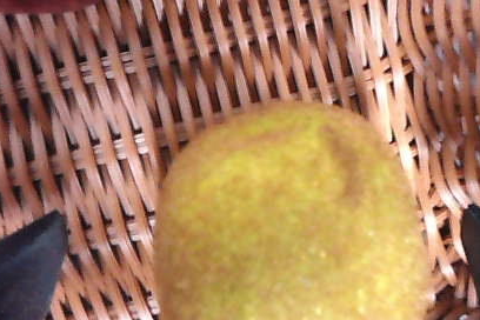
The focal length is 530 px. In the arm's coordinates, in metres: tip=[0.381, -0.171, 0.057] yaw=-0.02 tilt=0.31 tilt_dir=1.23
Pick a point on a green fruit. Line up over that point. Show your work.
Green fruit: pixel (293, 264)
Going straight down, the gripper lands at: (270, 222)
Offset right in the image ≈ 0.001 m
Offset up in the image ≈ 0.002 m
Image right, in the arm's axes = (cos(yaw), sin(yaw)) = (cos(-0.02), sin(-0.02)) = (1.000, -0.020)
Image up, in the arm's axes = (-sin(yaw), cos(yaw)) = (0.020, 1.000)
Move = offset right × image right + offset up × image up = 0.001 × (1.000, -0.020) + 0.002 × (0.020, 1.000) = (0.001, 0.002) m
New position = tip + move = (0.381, -0.171) + (0.001, 0.002) = (0.382, -0.169) m
Length of the move = √(0.001² + 0.002²) = 0.002 m
Lined up to begin with (within 0.02 m)? 0.002 < 0.02, so yes
